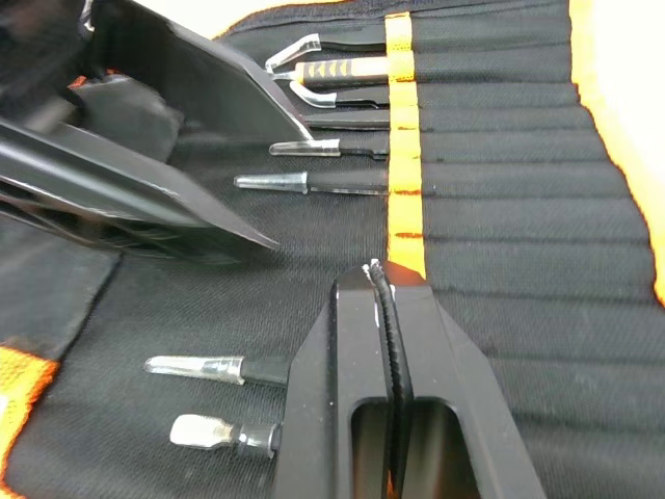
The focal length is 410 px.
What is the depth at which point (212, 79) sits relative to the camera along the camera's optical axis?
138mm

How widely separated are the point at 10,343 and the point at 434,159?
13.7cm

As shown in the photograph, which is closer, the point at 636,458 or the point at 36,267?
the point at 636,458

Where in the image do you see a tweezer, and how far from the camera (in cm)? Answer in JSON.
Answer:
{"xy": [392, 342], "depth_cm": 6.9}

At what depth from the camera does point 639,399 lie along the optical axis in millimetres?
89

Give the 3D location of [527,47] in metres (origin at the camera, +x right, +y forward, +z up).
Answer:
(0.081, 0.167, 0.083)

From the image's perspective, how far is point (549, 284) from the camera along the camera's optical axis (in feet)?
0.351

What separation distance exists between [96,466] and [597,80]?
0.679 ft

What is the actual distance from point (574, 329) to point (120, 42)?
0.161 metres

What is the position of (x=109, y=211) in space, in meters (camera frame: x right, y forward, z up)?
(-0.048, 0.086, 0.007)

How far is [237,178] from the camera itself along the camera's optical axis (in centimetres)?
14.4

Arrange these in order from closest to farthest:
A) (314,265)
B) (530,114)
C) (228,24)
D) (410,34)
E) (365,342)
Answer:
(365,342) < (314,265) < (530,114) < (410,34) < (228,24)

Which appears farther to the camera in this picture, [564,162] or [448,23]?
[448,23]

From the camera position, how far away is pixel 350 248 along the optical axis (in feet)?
0.400

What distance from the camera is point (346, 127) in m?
0.155

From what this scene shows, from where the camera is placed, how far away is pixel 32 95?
0.327ft

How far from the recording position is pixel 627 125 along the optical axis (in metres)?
0.140

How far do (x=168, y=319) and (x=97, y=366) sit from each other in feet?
0.071
